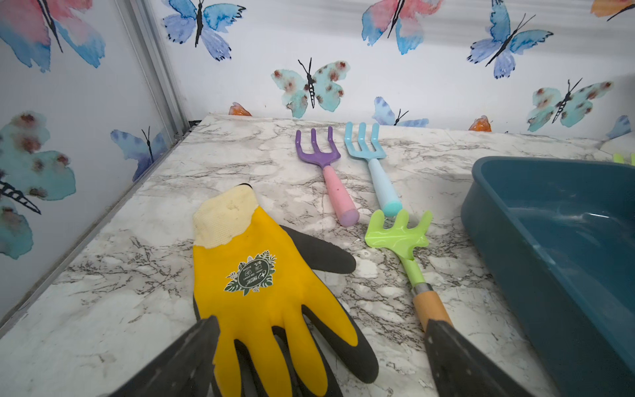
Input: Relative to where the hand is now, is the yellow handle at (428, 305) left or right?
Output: Right
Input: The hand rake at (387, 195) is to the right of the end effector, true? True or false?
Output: True
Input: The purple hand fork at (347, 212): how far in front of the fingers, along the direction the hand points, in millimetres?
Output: 159 mm
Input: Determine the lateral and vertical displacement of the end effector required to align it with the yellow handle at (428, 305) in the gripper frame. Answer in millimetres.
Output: Right by 90 mm, down by 67 mm
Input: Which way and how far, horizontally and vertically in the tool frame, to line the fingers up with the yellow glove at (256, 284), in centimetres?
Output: Left by 5.3 cm, down by 5.2 cm
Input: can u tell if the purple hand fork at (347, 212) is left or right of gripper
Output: Right
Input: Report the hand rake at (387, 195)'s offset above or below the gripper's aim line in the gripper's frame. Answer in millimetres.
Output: Down by 32 mm
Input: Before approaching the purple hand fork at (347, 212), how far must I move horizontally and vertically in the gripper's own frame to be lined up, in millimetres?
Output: Right by 31 mm, down by 37 mm
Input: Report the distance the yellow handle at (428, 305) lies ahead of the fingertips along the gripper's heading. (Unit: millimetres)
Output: 67 mm
